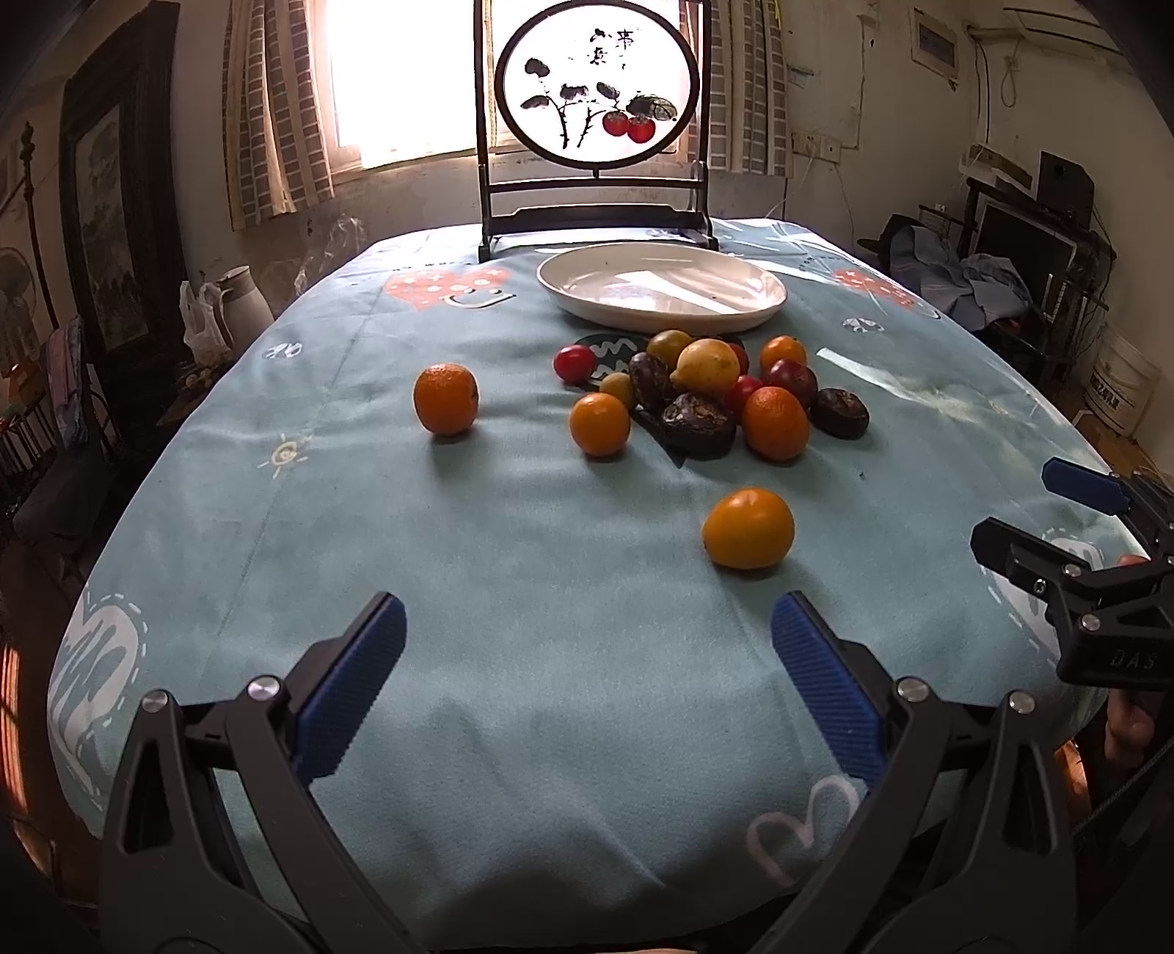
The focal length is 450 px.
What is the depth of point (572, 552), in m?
0.208
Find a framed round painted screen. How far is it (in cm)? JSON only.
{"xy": [593, 119], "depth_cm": 52.7}
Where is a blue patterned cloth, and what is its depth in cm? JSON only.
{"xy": [514, 558], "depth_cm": 20.5}
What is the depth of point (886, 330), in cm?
39.5
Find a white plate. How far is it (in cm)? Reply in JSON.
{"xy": [587, 282], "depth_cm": 47.4}
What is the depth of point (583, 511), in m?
0.228
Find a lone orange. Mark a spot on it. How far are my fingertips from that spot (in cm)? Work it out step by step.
Where the fingertips would meet: pixel (586, 583), depth ≈ 13.1 cm
Lone orange: pixel (748, 528), depth ≈ 18.2 cm
Forward = object depth - fingertip depth = 18.2 - 13.1 = 5.1 cm
Right of the fingertips ≈ 6.9 cm
Down from the fingertips ≈ -0.8 cm
Total distance = sqrt(forward^2 + right^2 + down^2) = sqrt(5.1^2 + 6.9^2 + (-0.8)^2) = 8.6 cm
